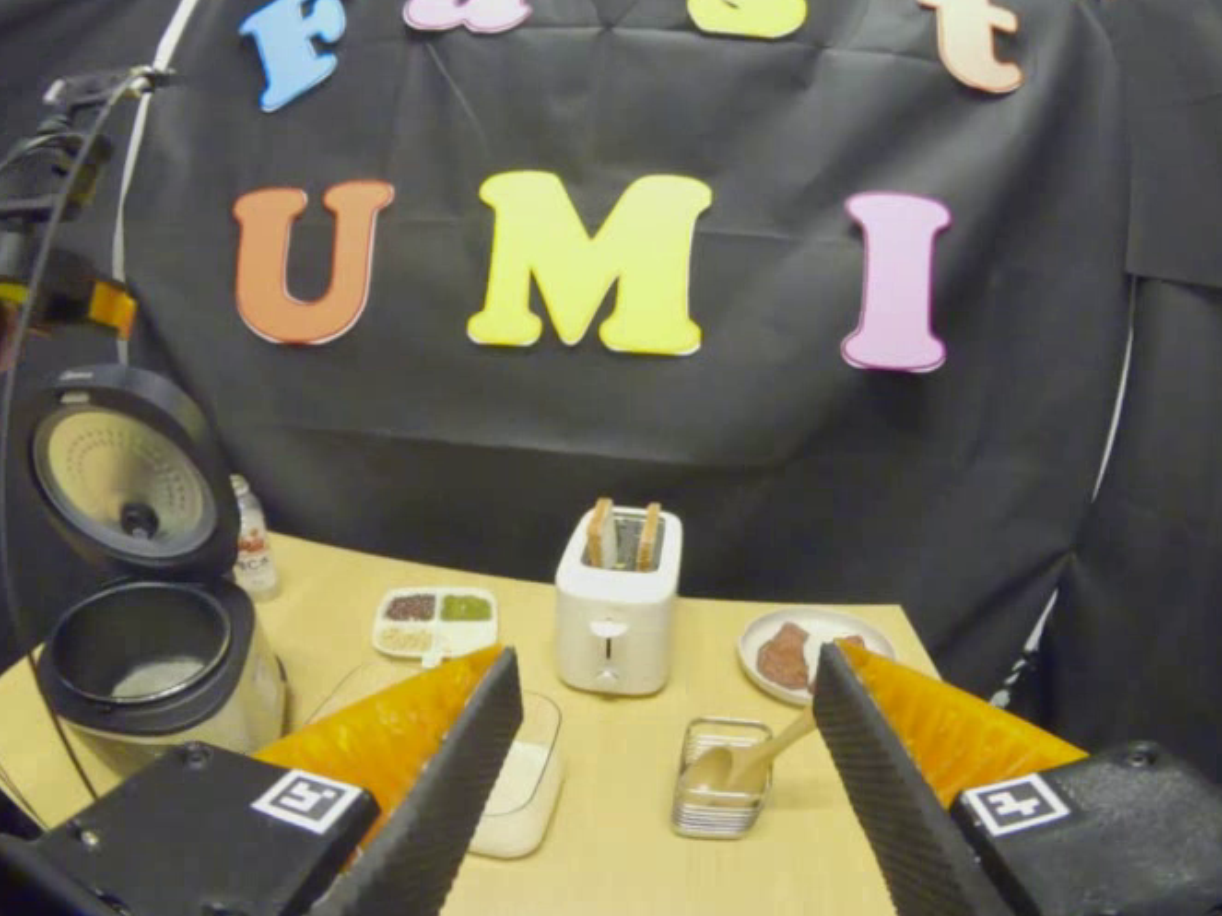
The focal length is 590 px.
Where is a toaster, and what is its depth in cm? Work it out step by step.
Pixel: (618, 599)
Opposite edges: (557, 592), (673, 604)
Span in pixels = sqrt((673 - 557)^2 + (604 - 592)^2) = 117 px
True span ≈ 11.7 cm
Depth = focal length * true span / span in pixels = 590 * 11.7 / 117 = 59.0 cm
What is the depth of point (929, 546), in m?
0.922
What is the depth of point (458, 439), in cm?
89.6
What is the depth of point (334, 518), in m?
0.917
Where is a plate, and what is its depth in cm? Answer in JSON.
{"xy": [821, 631], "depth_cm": 73.2}
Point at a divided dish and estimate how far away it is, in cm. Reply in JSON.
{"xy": [434, 616], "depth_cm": 70.8}
